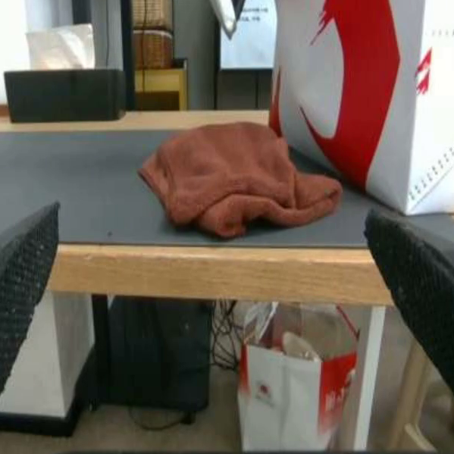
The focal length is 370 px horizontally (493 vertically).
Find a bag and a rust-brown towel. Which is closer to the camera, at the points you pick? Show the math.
Bag: at (289, 367), depth ≈ 88.2 cm
Rust-brown towel: at (217, 176), depth ≈ 25.2 cm
Depths: 25.2 < 88.2
Closer: rust-brown towel
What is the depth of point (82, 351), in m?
1.251
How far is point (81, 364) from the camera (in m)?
1.235
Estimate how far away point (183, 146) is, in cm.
33.1
